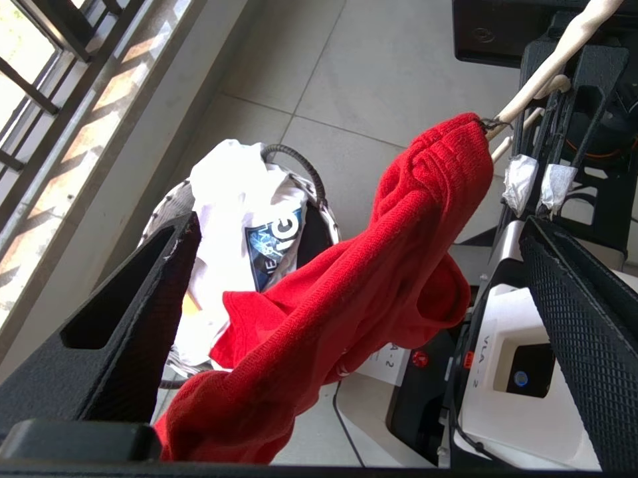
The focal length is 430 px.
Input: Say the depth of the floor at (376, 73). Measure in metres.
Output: The camera is 1.227 metres from the floor at (376, 73).
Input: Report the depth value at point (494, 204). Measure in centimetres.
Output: That's 107.6 centimetres.
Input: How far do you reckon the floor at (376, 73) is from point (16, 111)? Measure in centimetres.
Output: It's about 87.5 centimetres.
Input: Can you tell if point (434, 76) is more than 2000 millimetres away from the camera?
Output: No.
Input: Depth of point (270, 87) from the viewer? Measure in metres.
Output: Point (270, 87) sits about 1.244 metres away.
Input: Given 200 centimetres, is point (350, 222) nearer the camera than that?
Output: Yes.
